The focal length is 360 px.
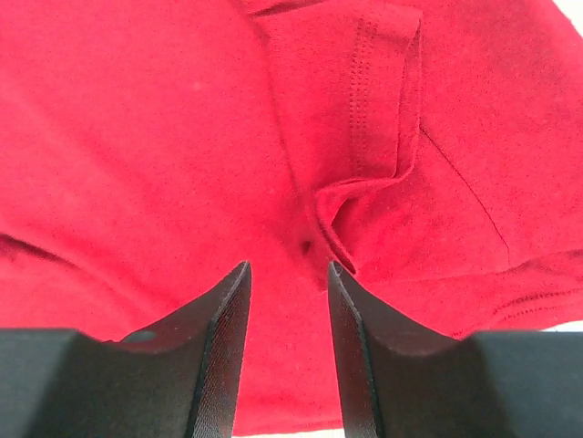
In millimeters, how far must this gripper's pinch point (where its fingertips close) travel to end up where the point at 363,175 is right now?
80

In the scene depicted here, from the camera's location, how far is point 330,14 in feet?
0.571

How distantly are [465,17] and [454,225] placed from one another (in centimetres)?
10.8

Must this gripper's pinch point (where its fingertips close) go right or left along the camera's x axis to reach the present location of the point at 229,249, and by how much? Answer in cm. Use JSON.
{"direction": "left", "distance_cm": 4.1}

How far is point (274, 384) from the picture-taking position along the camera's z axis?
10.61 inches

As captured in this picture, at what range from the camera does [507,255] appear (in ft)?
0.663

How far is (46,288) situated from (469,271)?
306 millimetres

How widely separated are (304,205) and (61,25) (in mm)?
183

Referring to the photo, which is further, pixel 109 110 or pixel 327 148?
pixel 109 110

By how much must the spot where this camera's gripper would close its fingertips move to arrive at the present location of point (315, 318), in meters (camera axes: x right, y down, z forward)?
(0.018, 0.046, 0.097)

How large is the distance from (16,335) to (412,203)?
0.200m

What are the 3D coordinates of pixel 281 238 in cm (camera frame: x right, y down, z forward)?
(-0.7, 1.0, 23.3)

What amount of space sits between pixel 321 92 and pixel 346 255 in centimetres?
9.3

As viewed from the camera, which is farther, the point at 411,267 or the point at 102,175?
the point at 102,175

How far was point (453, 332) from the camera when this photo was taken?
232mm

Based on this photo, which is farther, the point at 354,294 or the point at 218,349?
the point at 354,294

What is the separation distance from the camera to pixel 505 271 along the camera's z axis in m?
0.213

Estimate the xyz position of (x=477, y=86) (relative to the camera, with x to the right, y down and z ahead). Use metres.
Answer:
(0.097, -0.071, 0.185)

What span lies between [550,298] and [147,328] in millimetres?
231

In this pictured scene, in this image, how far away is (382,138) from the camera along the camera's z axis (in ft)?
0.628

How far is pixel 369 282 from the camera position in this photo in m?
0.227

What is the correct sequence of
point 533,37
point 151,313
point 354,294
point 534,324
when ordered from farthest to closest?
1. point 151,313
2. point 534,324
3. point 533,37
4. point 354,294

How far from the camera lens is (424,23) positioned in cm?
18.0

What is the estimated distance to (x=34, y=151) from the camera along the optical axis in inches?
9.56

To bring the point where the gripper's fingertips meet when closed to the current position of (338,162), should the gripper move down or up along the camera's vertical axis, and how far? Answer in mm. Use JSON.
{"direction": "up", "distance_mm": 53}

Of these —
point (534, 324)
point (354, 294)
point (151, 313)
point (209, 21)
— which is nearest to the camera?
point (354, 294)

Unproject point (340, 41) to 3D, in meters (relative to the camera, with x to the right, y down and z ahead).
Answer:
(0.024, -0.091, 0.179)
